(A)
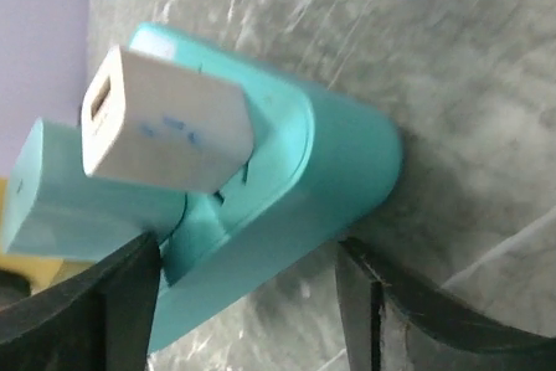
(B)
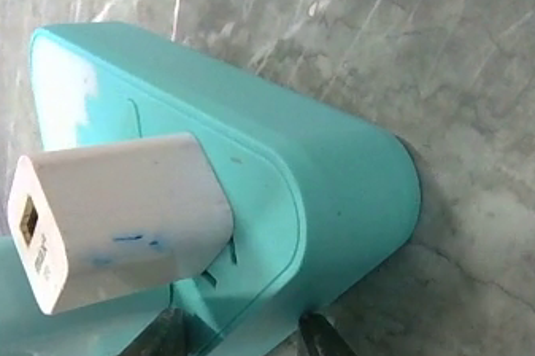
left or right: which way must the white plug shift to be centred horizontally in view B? right
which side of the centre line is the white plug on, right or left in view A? left
